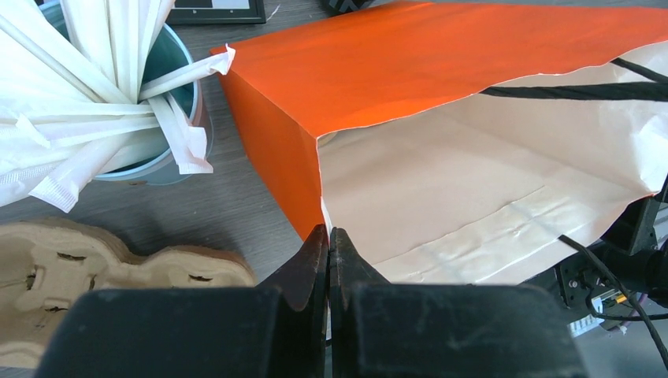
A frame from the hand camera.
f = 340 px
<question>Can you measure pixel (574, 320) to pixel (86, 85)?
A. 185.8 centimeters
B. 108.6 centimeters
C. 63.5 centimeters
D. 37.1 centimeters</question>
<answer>C. 63.5 centimeters</answer>
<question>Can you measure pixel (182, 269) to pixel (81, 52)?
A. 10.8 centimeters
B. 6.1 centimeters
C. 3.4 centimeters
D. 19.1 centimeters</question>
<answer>D. 19.1 centimeters</answer>
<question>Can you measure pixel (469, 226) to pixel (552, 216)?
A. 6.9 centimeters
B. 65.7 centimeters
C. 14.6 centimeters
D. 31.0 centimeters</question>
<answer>A. 6.9 centimeters</answer>
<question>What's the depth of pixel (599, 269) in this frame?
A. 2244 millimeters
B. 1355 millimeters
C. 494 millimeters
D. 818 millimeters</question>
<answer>C. 494 millimeters</answer>
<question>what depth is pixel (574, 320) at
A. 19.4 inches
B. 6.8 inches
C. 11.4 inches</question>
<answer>A. 19.4 inches</answer>
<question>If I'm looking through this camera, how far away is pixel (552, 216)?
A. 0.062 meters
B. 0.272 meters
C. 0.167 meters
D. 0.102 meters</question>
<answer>B. 0.272 meters</answer>
